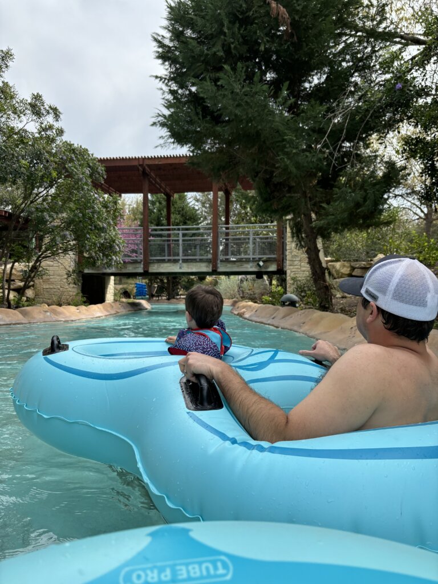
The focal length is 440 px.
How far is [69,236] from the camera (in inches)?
423

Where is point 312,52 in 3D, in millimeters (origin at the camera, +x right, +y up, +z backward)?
(1529, 3923, -7227)

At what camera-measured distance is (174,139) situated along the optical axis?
7.96 meters

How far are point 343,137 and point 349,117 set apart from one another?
0.97 ft

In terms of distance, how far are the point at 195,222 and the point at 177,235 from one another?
8236 mm

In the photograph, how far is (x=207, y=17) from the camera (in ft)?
22.7

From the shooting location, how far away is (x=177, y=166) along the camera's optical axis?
46.1 ft

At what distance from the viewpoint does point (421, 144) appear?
6.30 metres

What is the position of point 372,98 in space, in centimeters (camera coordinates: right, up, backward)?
(230, 288, -658)

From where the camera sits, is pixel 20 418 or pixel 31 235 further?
pixel 31 235

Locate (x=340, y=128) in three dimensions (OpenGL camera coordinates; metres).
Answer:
(1.91, 2.56, -6.91)

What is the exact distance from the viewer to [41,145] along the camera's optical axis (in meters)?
9.02

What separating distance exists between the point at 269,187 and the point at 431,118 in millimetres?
3256

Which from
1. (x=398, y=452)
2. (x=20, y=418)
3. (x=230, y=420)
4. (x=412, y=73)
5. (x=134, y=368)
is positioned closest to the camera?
(x=398, y=452)

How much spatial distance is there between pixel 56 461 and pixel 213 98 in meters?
5.79

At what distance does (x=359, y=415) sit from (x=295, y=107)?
794 cm

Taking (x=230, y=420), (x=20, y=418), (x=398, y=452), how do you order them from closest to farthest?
(x=398, y=452)
(x=230, y=420)
(x=20, y=418)

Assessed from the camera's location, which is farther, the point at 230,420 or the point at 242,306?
the point at 242,306

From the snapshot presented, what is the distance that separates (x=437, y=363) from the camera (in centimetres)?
137

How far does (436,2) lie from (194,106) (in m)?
4.02

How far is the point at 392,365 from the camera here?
4.02 ft

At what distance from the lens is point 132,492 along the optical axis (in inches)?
81.6

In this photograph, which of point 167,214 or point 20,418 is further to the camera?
point 167,214
